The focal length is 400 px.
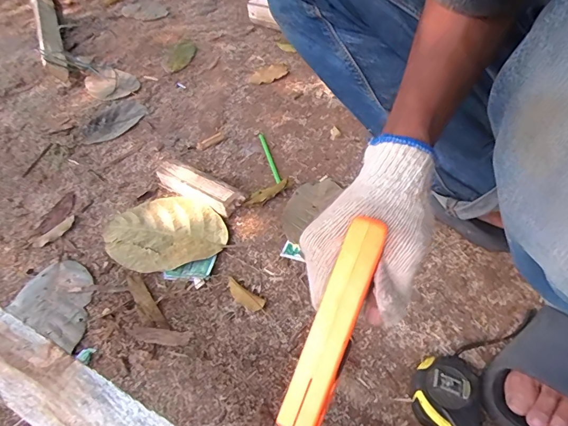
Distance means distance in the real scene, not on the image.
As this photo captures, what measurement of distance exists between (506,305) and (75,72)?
101.8 cm

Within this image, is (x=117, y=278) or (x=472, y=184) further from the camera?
(x=117, y=278)

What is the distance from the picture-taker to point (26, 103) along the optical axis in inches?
35.05

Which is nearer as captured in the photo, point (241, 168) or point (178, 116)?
point (241, 168)

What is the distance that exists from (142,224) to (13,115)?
48.6cm

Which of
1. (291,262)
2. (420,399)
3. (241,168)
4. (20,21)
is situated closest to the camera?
(420,399)

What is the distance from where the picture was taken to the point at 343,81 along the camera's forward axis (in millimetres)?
477

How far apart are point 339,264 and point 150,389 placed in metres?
0.34

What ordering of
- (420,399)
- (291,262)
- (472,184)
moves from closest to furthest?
1. (420,399)
2. (472,184)
3. (291,262)

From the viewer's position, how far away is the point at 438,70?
29.8cm

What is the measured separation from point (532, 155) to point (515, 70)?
37 mm

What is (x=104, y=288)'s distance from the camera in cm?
56.4

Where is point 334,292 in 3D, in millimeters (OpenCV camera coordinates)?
(32, 50, 251)

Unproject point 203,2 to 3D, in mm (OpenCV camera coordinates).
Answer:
(-265, -695, 1310)

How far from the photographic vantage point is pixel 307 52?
18.41 inches

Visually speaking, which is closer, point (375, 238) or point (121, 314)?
point (375, 238)

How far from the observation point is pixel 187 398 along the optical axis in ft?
1.50

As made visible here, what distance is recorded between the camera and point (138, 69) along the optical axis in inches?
39.28

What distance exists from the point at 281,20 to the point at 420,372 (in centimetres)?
41.6

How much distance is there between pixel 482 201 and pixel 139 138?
0.64 meters

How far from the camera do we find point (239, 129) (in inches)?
32.03

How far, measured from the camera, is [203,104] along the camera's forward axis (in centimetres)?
88.9

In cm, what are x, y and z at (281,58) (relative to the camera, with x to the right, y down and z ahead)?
(-0.7, -39.1, 100.7)
